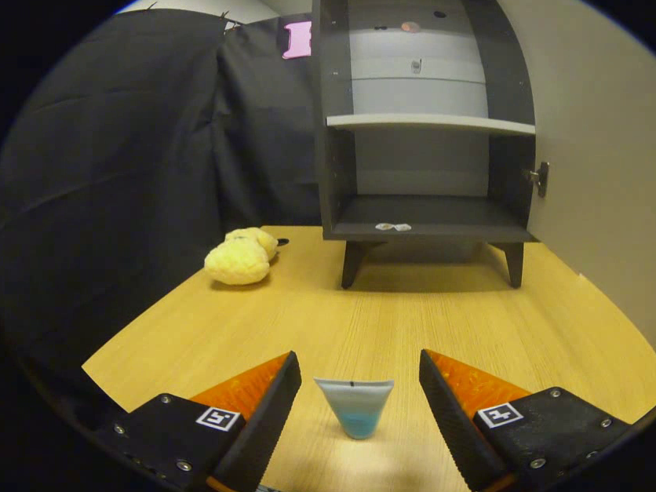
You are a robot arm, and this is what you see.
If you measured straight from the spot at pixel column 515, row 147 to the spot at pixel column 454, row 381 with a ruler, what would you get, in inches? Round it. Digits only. 19
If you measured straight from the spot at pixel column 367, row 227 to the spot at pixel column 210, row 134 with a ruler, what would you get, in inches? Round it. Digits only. 27
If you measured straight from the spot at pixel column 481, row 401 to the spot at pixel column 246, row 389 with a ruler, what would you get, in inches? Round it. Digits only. 4
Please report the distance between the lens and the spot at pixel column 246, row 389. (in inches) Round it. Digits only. 4
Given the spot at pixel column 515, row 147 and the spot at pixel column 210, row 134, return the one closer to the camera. spot at pixel column 515, row 147
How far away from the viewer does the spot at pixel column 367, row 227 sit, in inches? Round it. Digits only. 17
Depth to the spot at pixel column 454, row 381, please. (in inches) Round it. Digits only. 4
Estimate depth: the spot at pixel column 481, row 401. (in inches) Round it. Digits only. 3
